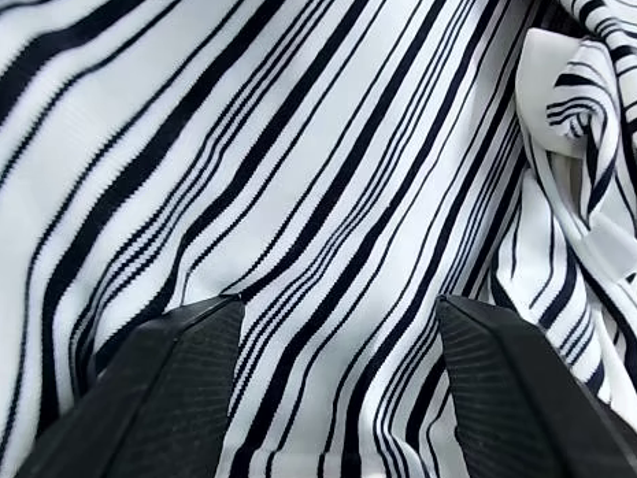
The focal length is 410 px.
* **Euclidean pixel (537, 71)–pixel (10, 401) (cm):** 15.9
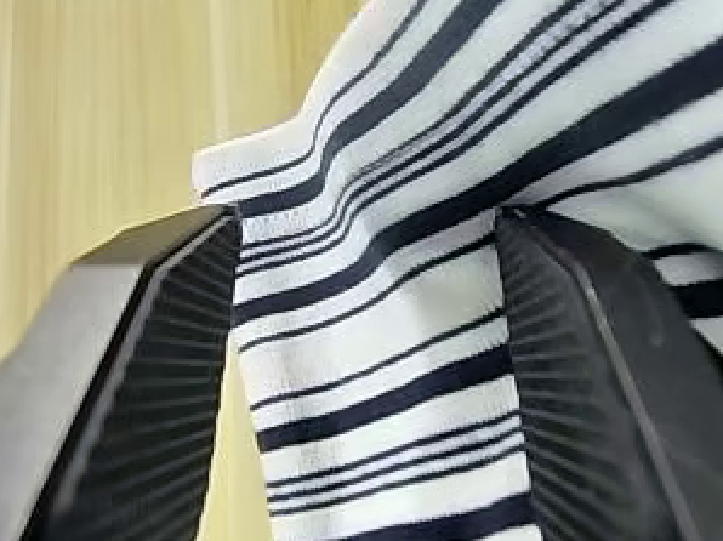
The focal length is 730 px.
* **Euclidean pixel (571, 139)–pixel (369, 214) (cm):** 3.9
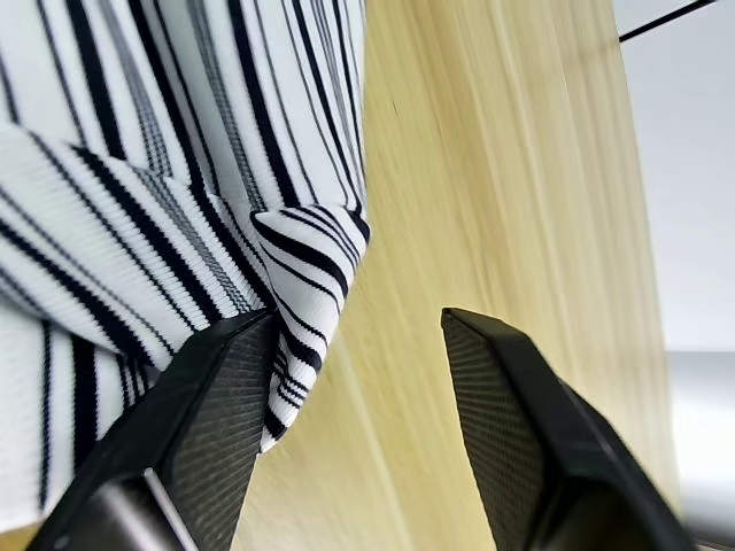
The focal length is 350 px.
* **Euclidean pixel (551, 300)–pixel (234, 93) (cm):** 26.1
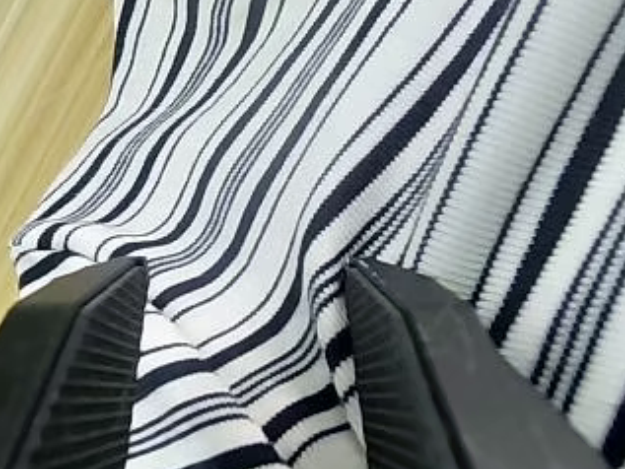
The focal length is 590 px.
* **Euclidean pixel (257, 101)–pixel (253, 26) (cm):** 2.6
